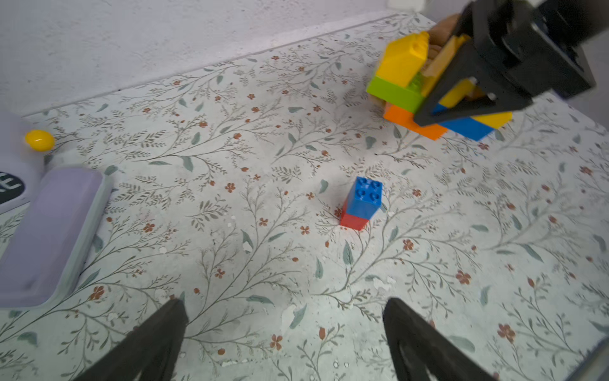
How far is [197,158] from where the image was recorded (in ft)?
1.195

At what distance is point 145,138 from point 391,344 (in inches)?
17.69

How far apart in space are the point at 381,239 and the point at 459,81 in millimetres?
195

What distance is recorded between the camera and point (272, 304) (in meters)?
0.260

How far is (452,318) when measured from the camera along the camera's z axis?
0.252 metres

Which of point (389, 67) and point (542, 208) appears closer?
point (389, 67)

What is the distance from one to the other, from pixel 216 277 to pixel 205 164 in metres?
0.174

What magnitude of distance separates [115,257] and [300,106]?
1.235ft

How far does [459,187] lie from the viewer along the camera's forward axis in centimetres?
33.9

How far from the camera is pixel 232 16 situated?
0.477 m

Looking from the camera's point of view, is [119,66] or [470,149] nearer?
[470,149]

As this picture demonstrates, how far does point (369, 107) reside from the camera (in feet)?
1.399

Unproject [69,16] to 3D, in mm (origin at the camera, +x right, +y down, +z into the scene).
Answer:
(-376, -276, 362)

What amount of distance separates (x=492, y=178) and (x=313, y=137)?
0.982ft

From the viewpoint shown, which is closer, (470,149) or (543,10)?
(543,10)

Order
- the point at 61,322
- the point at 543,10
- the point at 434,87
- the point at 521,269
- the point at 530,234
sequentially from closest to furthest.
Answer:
the point at 543,10, the point at 434,87, the point at 61,322, the point at 521,269, the point at 530,234

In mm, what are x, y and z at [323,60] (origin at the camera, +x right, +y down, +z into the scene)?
(79, -283, 506)

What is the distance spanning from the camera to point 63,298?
0.829ft

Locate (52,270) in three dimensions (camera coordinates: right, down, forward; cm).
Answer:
(-27.0, 8.9, 24.1)

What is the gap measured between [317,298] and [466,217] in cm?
24.8

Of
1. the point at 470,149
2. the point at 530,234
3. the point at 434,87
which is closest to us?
the point at 434,87

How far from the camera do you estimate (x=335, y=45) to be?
0.537 meters

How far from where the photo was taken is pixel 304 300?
0.261 meters
